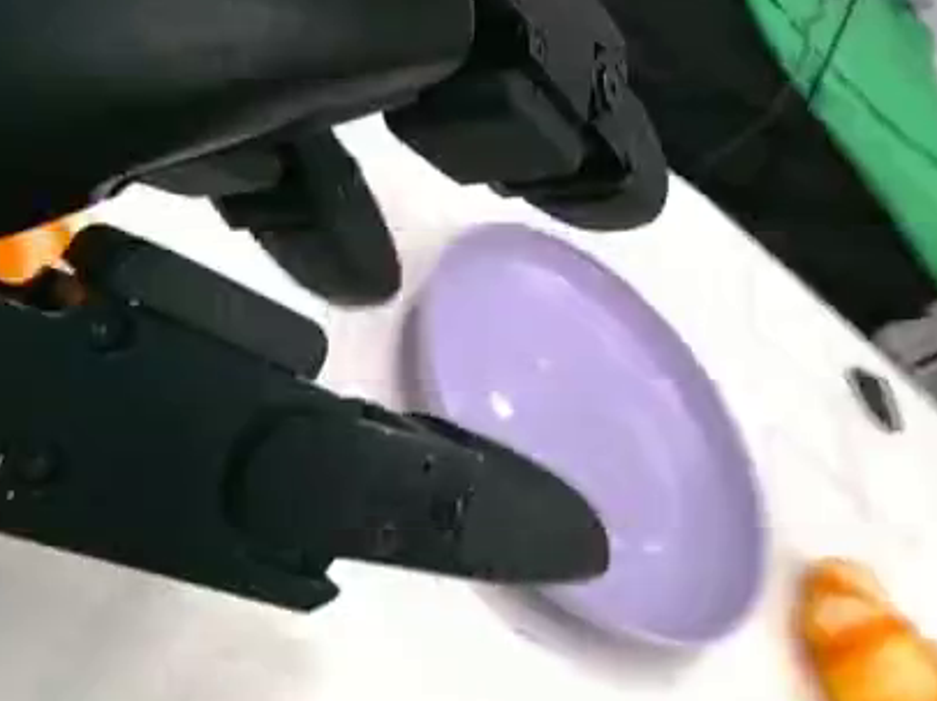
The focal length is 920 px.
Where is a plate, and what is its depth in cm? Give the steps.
Pixel: (586, 422)
Edge pixels: (461, 234), (723, 635)
Size in pixels = sqrt((723 - 461)^2 + (635 - 234)^2) = 479 px
Physical size ≈ 19.5 cm
Distance = focal length * physical size / size in pixels = 920 * 19.5 / 479 = 37.5 cm
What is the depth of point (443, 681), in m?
0.286
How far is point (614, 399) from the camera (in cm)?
43.8
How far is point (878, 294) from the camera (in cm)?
91.4
